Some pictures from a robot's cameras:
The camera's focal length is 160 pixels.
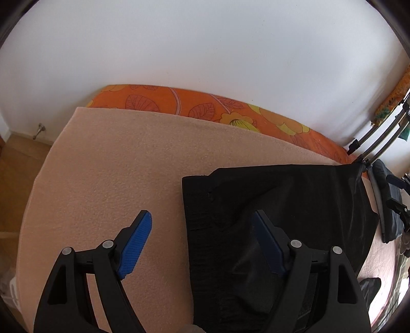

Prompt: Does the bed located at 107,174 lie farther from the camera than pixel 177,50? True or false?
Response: False.

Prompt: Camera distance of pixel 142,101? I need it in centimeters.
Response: 25.1

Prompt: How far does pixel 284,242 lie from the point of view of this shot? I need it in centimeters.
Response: 7.1

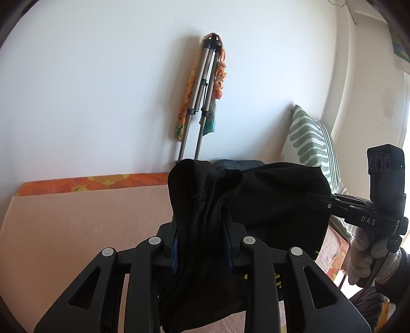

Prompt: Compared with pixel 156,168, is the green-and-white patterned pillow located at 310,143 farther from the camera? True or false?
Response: True.

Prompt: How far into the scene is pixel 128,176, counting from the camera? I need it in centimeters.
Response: 51.4

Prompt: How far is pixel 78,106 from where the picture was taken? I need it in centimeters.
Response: 32.6

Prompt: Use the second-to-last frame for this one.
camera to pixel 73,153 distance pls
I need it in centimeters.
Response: 17.3

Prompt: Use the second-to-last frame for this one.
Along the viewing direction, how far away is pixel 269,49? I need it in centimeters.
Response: 18.7

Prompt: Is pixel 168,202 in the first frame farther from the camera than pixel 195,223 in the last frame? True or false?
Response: True.

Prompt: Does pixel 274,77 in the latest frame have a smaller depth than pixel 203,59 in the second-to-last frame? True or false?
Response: False.

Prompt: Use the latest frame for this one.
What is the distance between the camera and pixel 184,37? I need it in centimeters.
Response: 35.4

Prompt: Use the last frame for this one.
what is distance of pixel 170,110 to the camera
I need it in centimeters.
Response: 47.7

